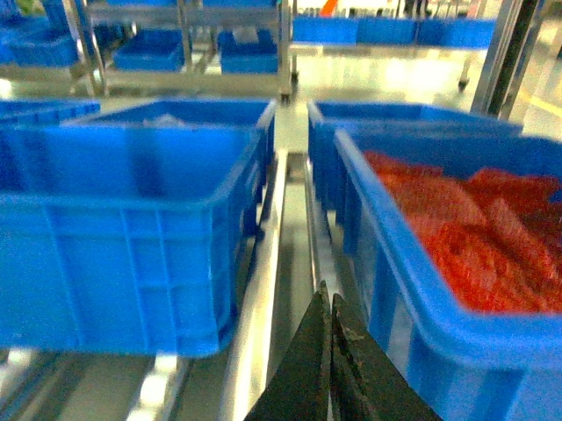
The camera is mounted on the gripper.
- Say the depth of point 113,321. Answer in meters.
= 0.324
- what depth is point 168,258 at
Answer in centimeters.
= 29.3
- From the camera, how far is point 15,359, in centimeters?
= 34.3
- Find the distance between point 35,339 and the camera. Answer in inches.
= 13.3
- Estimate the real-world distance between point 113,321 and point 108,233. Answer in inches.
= 3.7
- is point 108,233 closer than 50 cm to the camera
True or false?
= True.
